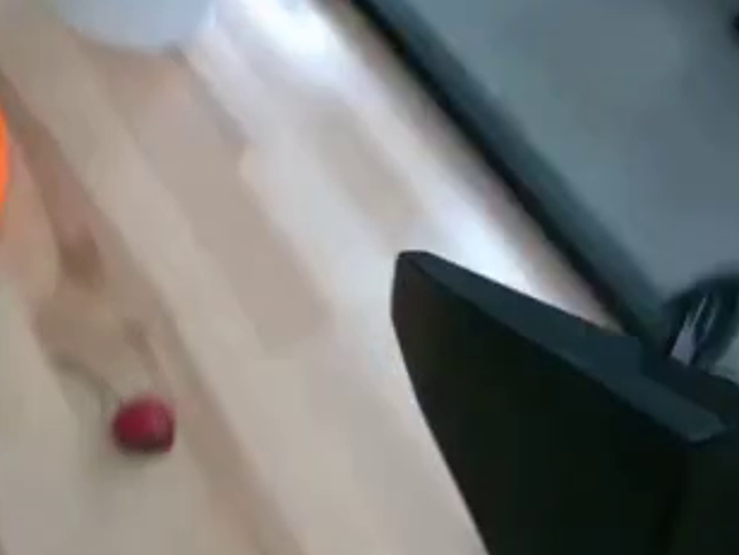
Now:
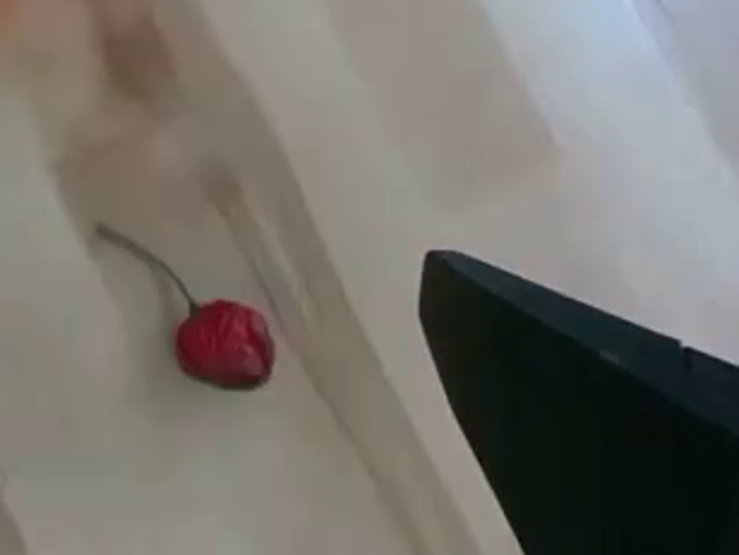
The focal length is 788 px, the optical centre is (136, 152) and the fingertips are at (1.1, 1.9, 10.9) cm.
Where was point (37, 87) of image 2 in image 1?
[20, 276]
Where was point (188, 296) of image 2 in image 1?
[118, 398]
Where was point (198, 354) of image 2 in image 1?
[128, 430]
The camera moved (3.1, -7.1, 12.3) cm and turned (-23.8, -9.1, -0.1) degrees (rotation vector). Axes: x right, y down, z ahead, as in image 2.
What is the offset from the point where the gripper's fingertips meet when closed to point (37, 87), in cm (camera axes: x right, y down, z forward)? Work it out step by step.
In image 1: (20, 276)
Lens distortion: small
Corrected for the turn = (20, 276) rotated by (23.8, 9.1, 0.1) degrees = (147, -57)
Shift in y = -57 - 87 = -144 px
Pixels from centre = -57 - 152 = -209 px
Depth = (focal length · move down - pixels from centre · move ahead) / shift = (788 · (-7.1) - (-209) · 12.3) / (-144) = (-5594.8 - (-2570.7)) / (-144) = -3024.1 / (-144) = 21.0 cm
Right of the camera = (x - centre x) · depth / focal length = (37 - 136) · 21.0 / 788 = -2.6 cm
Down from the camera = (y - centre y) · depth / focal length = (87 - 152) · 21.0 / 788 = -1.7 cm
Offset = (right, down, depth) - fingertips = (-2.6, -1.7, 21.0) - (1.1, 1.9, 10.9) = (-3.7, -3.6, 10.1) cm
Is that point where the fingertips would close? no
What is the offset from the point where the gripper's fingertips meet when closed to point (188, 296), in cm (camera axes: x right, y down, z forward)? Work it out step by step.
In image 1: (118, 398)
Lens distortion: small
Corrected for the turn = (118, 398) rotated by (23.8, 9.1, 0.1) degrees = (244, 63)
Shift in y = 63 - 296 = -233 px
Pixels from centre = 63 - 152 = -89 px
Depth = (focal length · move down - pixels from centre · move ahead) / shift = (788 · (-7.1) - (-89) · 12.3) / (-233) = (-5594.8 - (-1094.7)) / (-233) = -4500.1 / (-233) = 19.3 cm
Right of the camera = (x - centre x) · depth / focal length = (188 - 136) · 19.3 / 788 = 1.3 cm
Down from the camera = (y - centre y) · depth / focal length = (296 - 152) · 19.3 / 788 = 3.5 cm
Offset = (right, down, depth) - fingertips = (1.3, 3.5, 19.3) - (1.1, 1.9, 10.9) = (0.2, 1.6, 8.4) cm
Is that point where the fingertips would close? no
